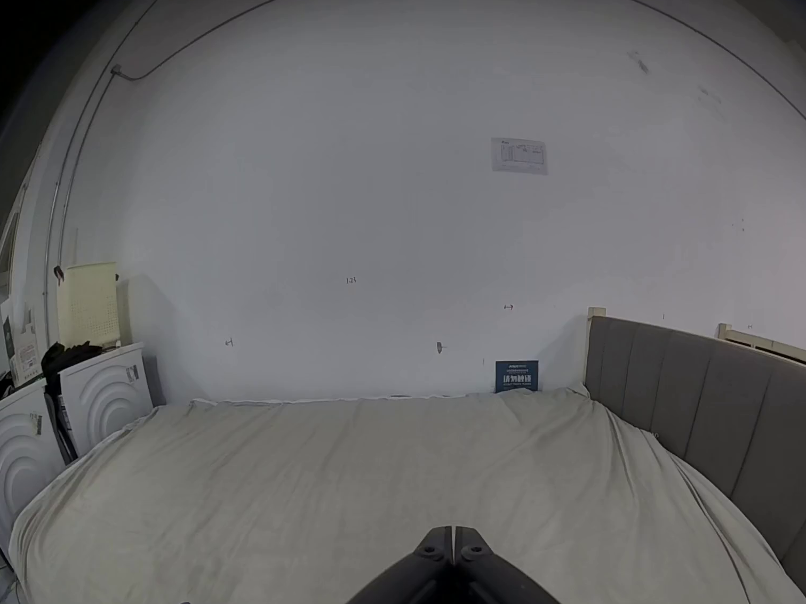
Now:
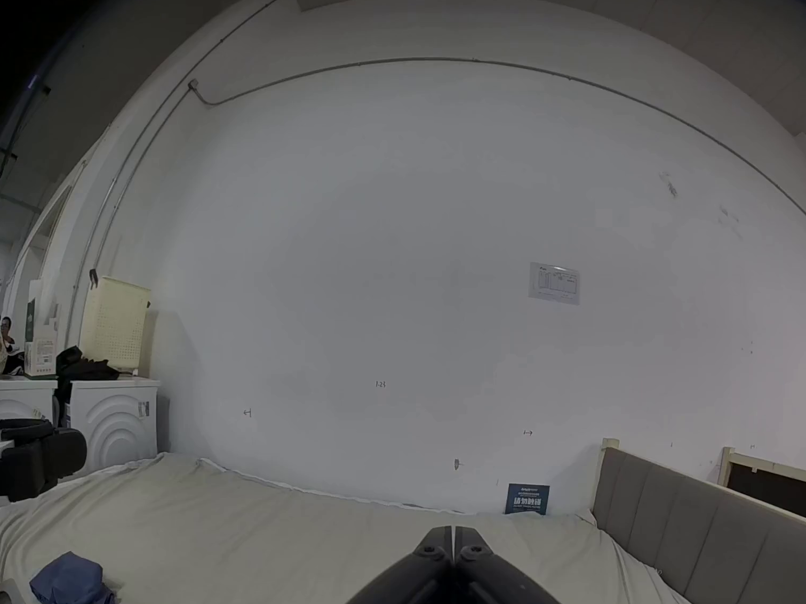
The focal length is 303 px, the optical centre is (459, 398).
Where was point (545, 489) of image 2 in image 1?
[534, 364]
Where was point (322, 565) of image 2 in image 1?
[307, 460]
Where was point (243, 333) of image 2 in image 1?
[210, 268]
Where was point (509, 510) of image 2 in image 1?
[498, 388]
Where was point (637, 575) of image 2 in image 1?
[633, 442]
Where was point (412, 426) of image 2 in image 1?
[389, 316]
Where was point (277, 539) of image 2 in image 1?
[265, 446]
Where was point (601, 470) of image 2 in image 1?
[589, 340]
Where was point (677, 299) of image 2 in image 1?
[656, 169]
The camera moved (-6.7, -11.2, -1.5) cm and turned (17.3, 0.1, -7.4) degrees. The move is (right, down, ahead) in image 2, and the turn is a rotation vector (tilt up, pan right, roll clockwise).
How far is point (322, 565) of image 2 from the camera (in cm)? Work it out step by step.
Match in image 1: (307, 460)
Lens distortion: too large to triangulate
Depth ≈ 61.7 cm
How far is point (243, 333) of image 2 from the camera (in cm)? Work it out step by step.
Match in image 1: (210, 268)
Lens distortion: too large to triangulate
Depth ≈ 117.3 cm
